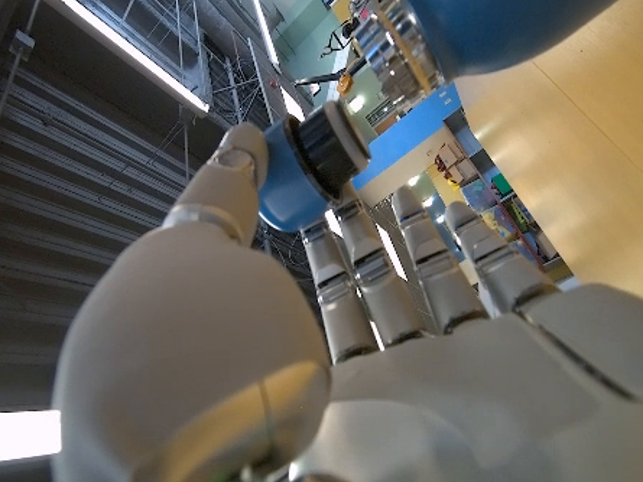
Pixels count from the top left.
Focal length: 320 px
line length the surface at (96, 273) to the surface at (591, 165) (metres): 3.2
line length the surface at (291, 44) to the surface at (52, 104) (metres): 4.0
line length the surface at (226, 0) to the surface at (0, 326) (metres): 5.3
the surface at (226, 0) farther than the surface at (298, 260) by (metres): 1.0
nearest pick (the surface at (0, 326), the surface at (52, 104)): surface at (0, 326)
